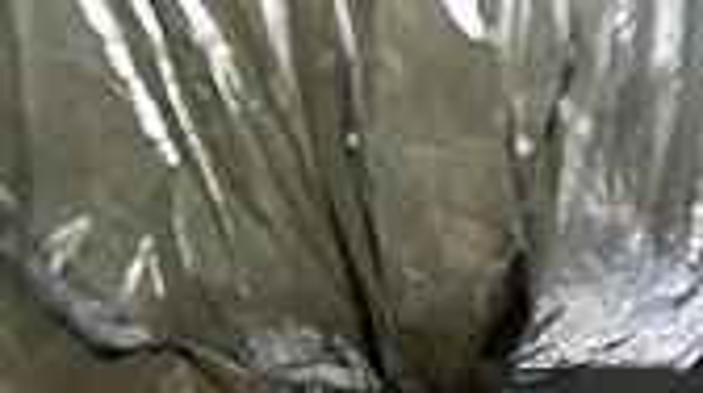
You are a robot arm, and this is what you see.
Input: Taking depth into account, what's the distance between point (14,148) and point (31,332) (cm)? Roughly is fine.
Output: approx. 7 centimeters
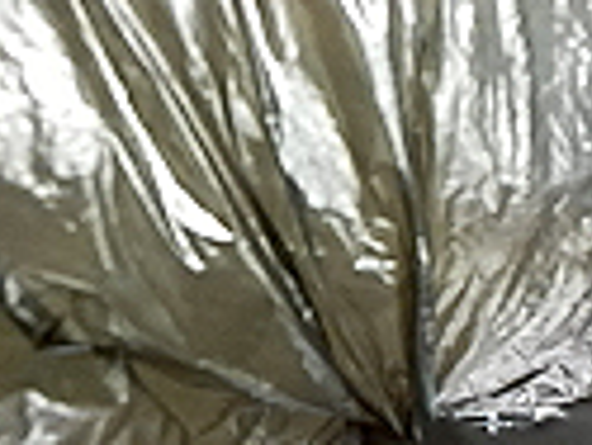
Input: Taking depth into account, what's the distance between point (537,295) and point (390,409) (cm)? Roughly is fine.
Output: approx. 6 centimeters
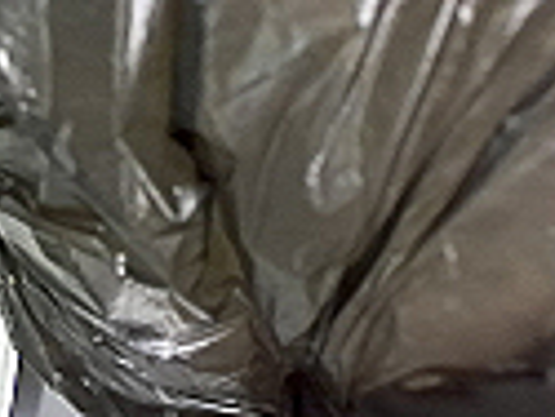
Input: Taking depth into account, what's the distance between point (228,286) and point (233,379) (cm)? Roughly is fine.
Output: approx. 4 centimeters
